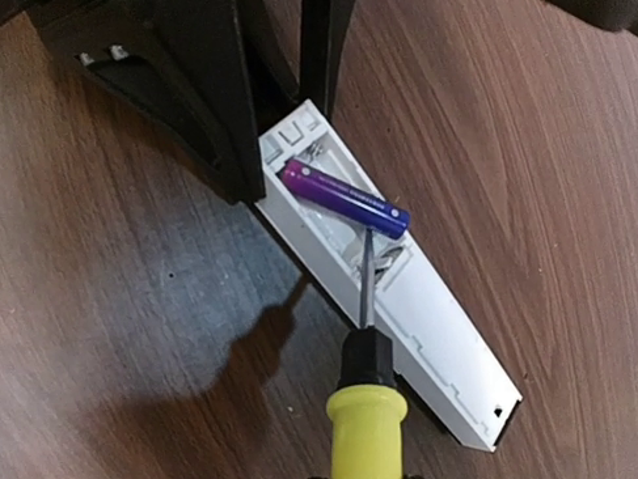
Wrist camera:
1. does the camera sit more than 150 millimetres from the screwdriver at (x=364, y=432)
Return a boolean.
false
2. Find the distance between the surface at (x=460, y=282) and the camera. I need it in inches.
approximately 7 inches
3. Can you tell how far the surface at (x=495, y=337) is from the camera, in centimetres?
approximately 19 centimetres
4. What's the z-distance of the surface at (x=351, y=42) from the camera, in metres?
approximately 0.17 metres
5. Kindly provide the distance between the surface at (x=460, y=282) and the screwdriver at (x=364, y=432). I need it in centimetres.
approximately 11 centimetres
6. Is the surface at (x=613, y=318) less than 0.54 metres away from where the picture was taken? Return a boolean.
true
